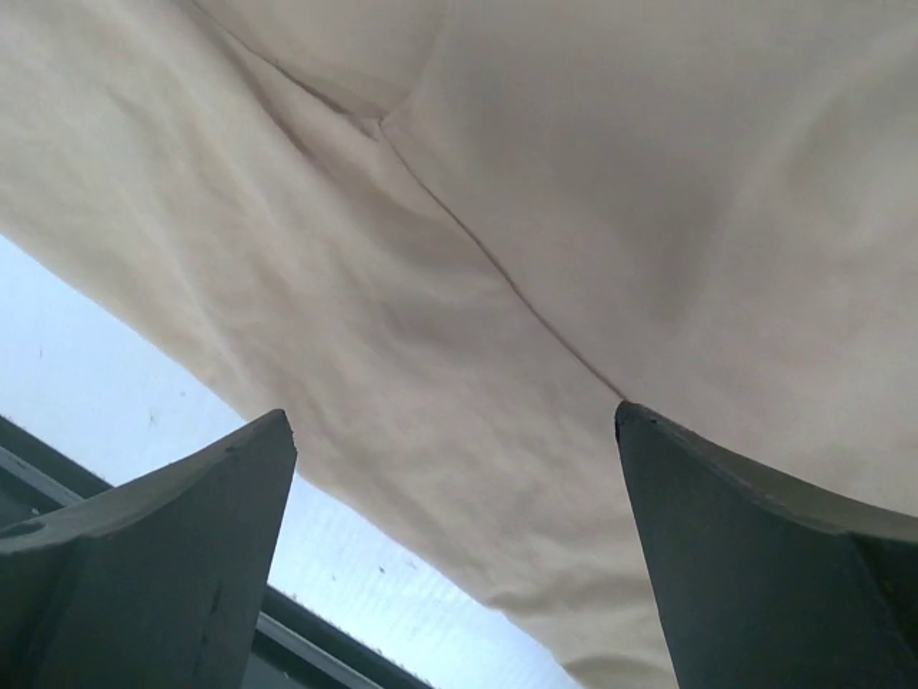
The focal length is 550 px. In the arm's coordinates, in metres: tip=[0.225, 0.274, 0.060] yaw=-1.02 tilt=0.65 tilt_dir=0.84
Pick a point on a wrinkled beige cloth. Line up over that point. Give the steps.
Wrinkled beige cloth: pixel (432, 228)
Going straight down, the gripper lands at: (485, 371)
Error right in the image ≈ -0.018 m
Error up in the image ≈ 0.049 m
Image right, in the arm's axes = (cos(yaw), sin(yaw)) = (cos(-1.02), sin(-1.02)) = (0.523, -0.852)
Image up, in the arm's axes = (-sin(yaw), cos(yaw)) = (0.852, 0.523)
Move = error right × image right + error up × image up = -0.018 × (0.523, -0.852) + 0.049 × (0.852, 0.523) = (0.032, 0.041) m
Target = tip + move = (0.225, 0.274) + (0.032, 0.041) = (0.257, 0.315) m
Distance to move = √(0.032² + 0.041²) = 0.052 m
Lined up before the move (within 0.02 m)? 0.052 ≥ 0.02, so no
